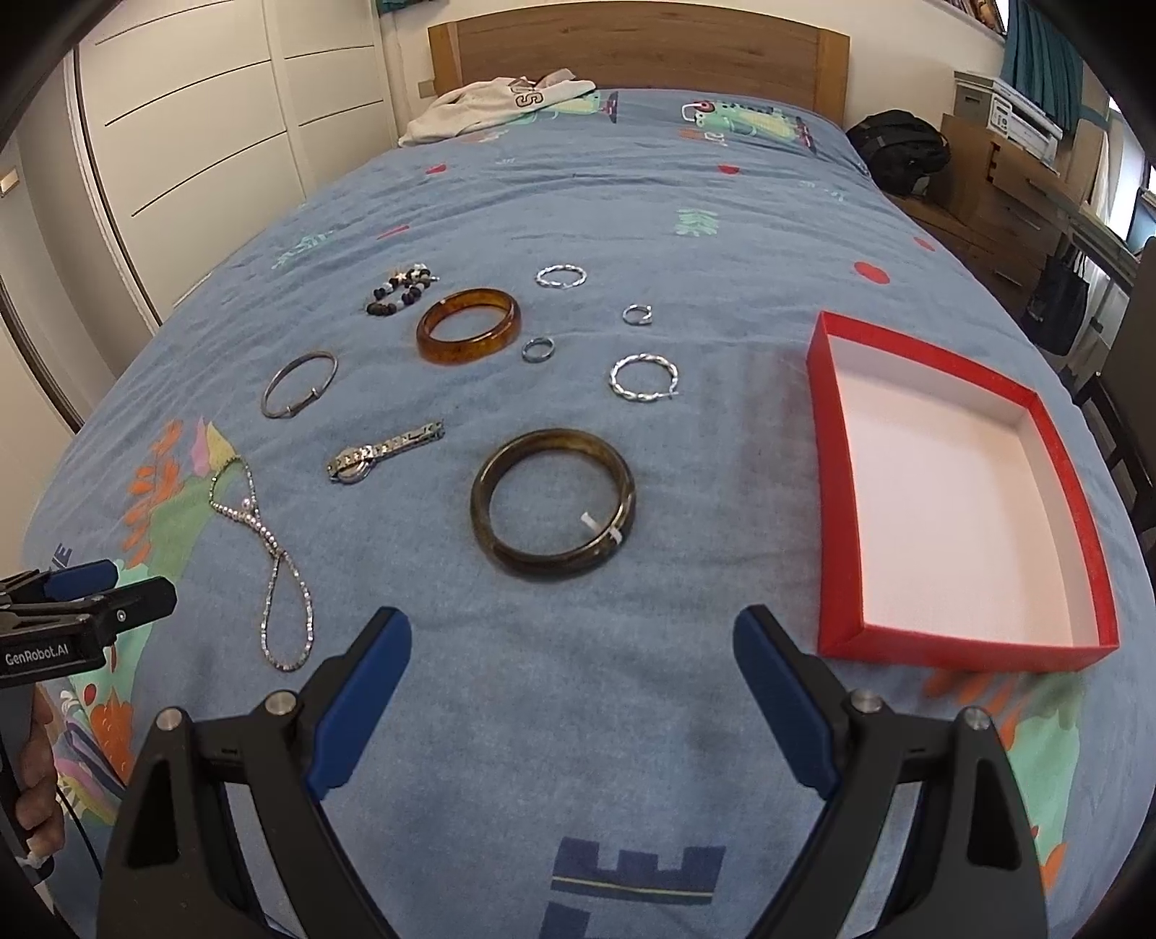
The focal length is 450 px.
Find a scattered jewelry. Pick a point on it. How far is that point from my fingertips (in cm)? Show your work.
Where the fingertips would meet: pixel (575, 609), depth ≈ 12.9 cm
Scattered jewelry: pixel (640, 357), depth ≈ 25.9 cm
Forward = object depth - fingertip depth = 25.9 - 12.9 = 13.0 cm
Right of the fingertips ≈ 4.1 cm
Down from the fingertips ≈ -11.5 cm
Straight-line distance = √(forward² + right² + down²) = √(13.0² + 4.1² + (-11.5)²) = 17.8 cm
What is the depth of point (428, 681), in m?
0.162
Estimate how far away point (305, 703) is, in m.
0.067
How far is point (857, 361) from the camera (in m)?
0.243
